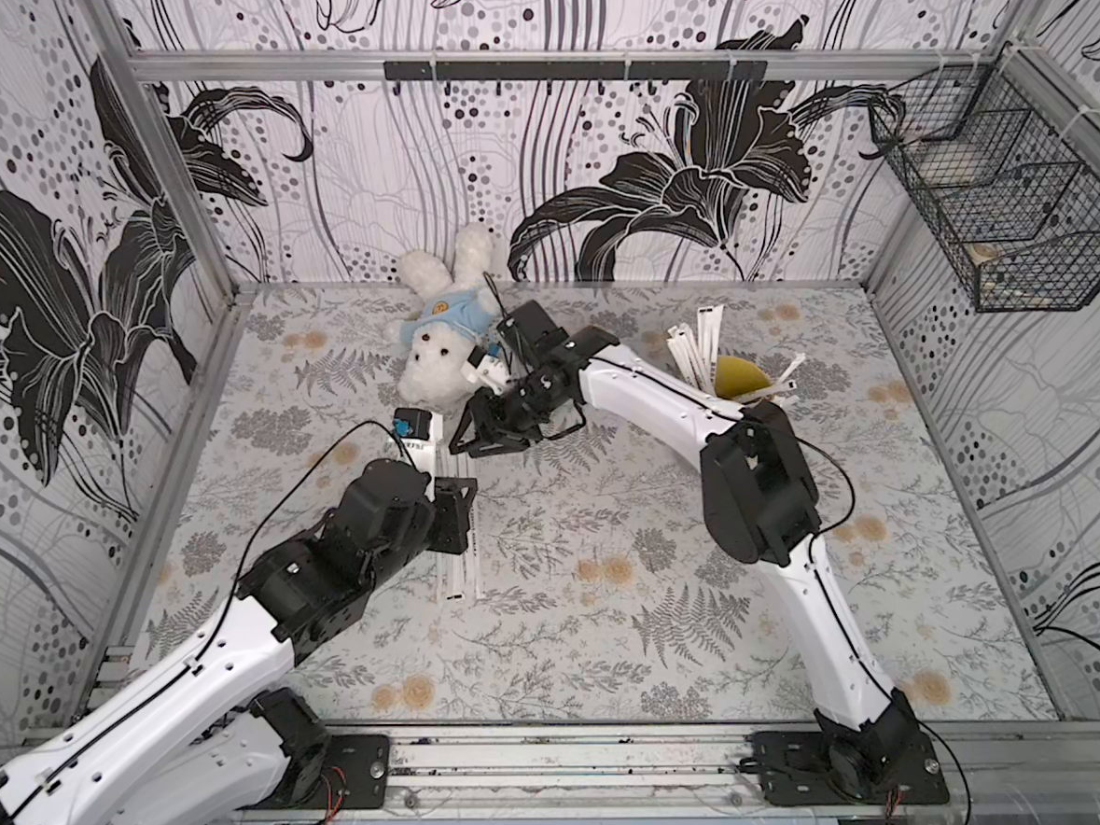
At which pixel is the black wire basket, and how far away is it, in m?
(1019, 188), 0.910 m
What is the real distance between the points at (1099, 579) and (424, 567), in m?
0.809
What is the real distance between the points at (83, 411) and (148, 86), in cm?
46.0
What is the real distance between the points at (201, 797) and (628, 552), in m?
0.553
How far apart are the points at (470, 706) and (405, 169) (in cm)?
78.0
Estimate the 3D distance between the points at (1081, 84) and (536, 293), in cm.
79.9
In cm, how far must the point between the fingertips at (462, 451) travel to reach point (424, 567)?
16.1
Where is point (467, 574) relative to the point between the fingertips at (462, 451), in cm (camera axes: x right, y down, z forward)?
1.0, 15.6, -3.6
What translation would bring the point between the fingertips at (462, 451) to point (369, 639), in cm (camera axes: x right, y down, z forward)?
-11.0, 22.5, -7.7
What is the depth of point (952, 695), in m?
0.801
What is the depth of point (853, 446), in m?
1.025
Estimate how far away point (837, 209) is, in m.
1.167
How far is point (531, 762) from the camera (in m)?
0.768
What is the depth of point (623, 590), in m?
0.887
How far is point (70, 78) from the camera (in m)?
0.843
